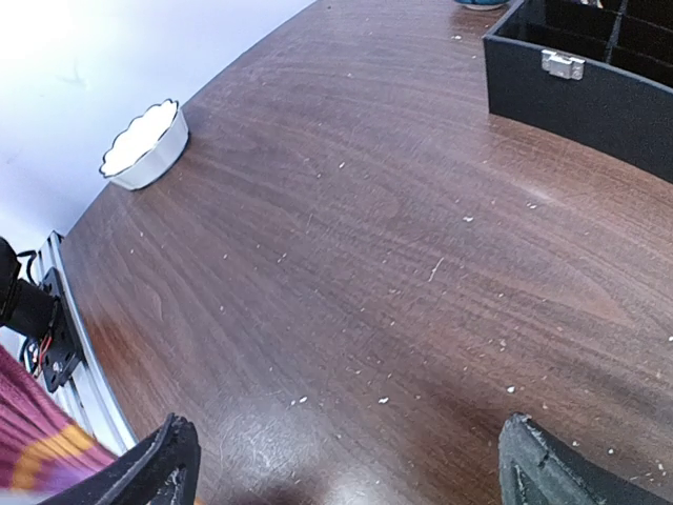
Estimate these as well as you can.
my fingertips and the box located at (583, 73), less than 50 centimetres apart? Return a boolean. True
In camera terms, does the TCP go up or down to point at the metal latch? Up.
Project the fingertip-to-metal latch vector onto the approach axis: how long is it? 16 centimetres.
Sideways distance, fingertips to the metal latch? Right 15 centimetres.
